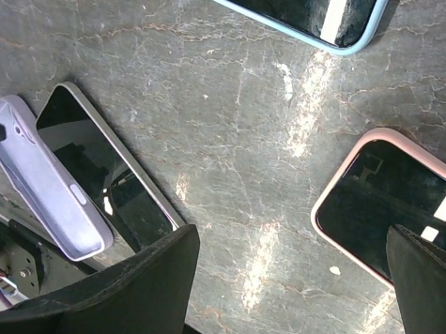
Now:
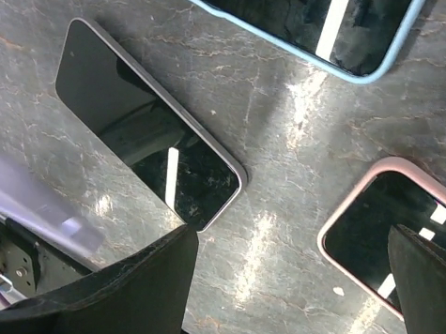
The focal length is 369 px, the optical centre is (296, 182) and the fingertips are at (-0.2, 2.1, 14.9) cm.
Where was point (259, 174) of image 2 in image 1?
[252, 156]
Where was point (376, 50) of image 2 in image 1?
[357, 20]
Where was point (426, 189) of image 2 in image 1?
[413, 156]
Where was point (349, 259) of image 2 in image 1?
[342, 234]
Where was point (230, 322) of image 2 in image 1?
[230, 311]
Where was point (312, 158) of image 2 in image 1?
[302, 135]
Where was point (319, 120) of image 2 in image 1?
[307, 97]
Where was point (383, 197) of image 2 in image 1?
[372, 168]
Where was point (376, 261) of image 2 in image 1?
[369, 234]
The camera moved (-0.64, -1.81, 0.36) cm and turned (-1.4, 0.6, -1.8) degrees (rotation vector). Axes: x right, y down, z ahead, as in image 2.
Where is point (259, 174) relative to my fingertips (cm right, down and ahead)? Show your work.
Match in image 1: (252, 156)
Lens distortion: small
With the camera's turn undone = (252, 156) rotated by (1.4, -0.6, 1.8) degrees = (249, 145)
Disparity in y = 145 - 174 = -29 px
Pixels from centre = 145 - 182 = -37 px
Depth = (focal length × move down - pixels from centre × move ahead) / disparity = (369 × (-1.81) - (-37) × 0.36) / (-29) = (-667.89 - (-13.32)) / (-29) = -654.57 / (-29) = 22.6 cm
Right of the camera = (x - centre x) × depth / focal length = (259 - 296) × 22.6 / 369 = -2.3 cm
Down from the camera = (y - centre y) × depth / focal length = (174 - 182) × 22.6 / 369 = -0.5 cm
From the fingertips = (right, down, depth) - fingertips = (-2.3, -0.5, 22.6) - (-0.2, 2.1, 14.9) = (-2.1, -2.6, 7.7) cm
Between the fingers? no
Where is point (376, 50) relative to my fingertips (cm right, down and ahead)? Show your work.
Match in image 1: (357, 20)
Lens distortion: small
With the camera's turn undone = (357, 20) rotated by (1.4, -0.6, 1.8) degrees = (359, 11)
Disparity in y = 11 - 50 = -39 px
Pixels from centre = 11 - 182 = -171 px
Depth = (focal length × move down - pixels from centre × move ahead) / disparity = (369 × (-1.81) - (-171) × 0.36) / (-39) = (-667.89 - (-61.56)) / (-39) = -606.33 / (-39) = 15.5 cm
Right of the camera = (x - centre x) × depth / focal length = (376 - 296) × 15.5 / 369 = 3.4 cm
Down from the camera = (y - centre y) × depth / focal length = (50 - 182) × 15.5 / 369 = -5.5 cm
From the fingertips = (right, down, depth) - fingertips = (3.4, -5.5, 15.5) - (-0.2, 2.1, 14.9) = (3.6, -7.6, 0.6) cm
Between the fingers? no
